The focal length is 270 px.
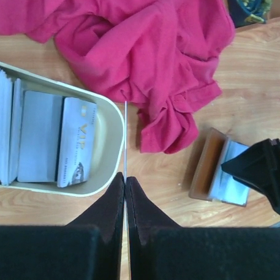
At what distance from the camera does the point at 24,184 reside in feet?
0.785

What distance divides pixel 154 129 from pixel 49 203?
14.7 cm

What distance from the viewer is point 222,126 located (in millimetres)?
428

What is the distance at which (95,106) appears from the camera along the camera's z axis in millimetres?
270

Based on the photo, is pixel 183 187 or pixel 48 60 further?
pixel 183 187

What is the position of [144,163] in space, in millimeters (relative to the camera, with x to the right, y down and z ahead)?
(6, 32, 351)

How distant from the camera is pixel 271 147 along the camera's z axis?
0.353 m

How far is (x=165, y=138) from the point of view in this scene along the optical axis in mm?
317

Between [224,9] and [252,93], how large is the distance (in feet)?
0.614

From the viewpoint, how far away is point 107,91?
0.894ft

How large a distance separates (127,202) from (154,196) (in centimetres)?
27.4

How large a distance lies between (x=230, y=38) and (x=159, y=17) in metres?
0.126

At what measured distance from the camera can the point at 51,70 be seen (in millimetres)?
273

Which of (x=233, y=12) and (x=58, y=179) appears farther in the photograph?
(x=233, y=12)

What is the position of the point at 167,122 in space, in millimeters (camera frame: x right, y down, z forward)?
(31, -20, 308)

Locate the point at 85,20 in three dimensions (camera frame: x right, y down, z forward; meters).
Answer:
(-0.054, -0.120, 0.262)

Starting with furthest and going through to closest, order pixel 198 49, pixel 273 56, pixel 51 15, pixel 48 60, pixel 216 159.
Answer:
pixel 273 56, pixel 216 159, pixel 198 49, pixel 48 60, pixel 51 15

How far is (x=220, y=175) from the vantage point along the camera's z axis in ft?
1.307

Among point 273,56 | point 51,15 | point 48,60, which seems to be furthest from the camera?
point 273,56

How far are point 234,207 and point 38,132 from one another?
364 millimetres

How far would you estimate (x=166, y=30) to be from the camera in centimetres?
25.9

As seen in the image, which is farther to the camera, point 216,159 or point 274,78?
point 274,78

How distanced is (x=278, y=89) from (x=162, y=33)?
33.9 centimetres
